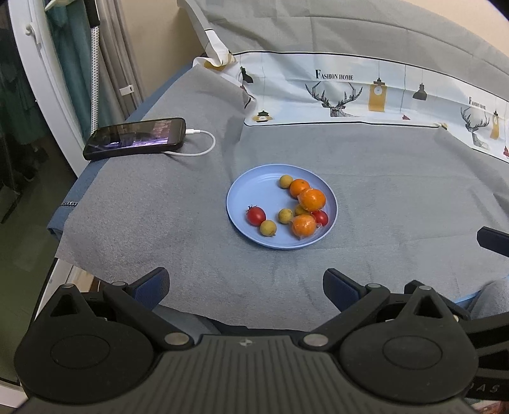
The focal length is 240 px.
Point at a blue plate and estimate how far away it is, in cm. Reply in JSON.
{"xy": [257, 187], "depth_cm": 45.4}
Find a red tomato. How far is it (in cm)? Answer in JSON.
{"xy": [255, 214], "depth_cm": 39.1}
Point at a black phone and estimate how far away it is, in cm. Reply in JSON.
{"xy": [154, 135], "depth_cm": 31.3}
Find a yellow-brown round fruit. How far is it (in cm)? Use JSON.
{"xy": [267, 227], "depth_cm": 37.6}
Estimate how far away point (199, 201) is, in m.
0.341
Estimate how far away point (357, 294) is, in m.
0.098
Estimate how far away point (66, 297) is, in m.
0.071
